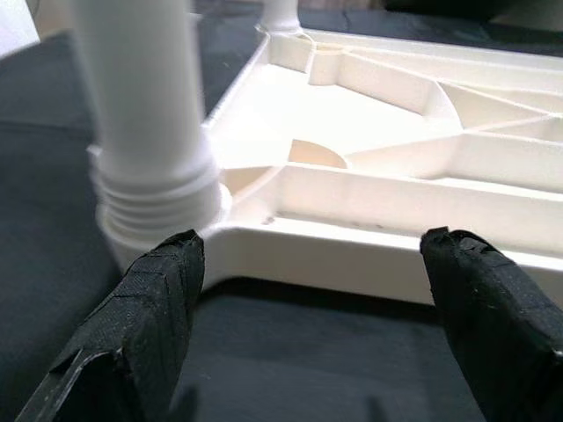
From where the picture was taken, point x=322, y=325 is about 16 cm away.
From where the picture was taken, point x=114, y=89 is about 11 cm away.
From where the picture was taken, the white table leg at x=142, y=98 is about 11 cm away.
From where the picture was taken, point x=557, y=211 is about 17 cm away.
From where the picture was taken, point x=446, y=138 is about 22 cm away.
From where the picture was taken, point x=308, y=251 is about 15 cm away.
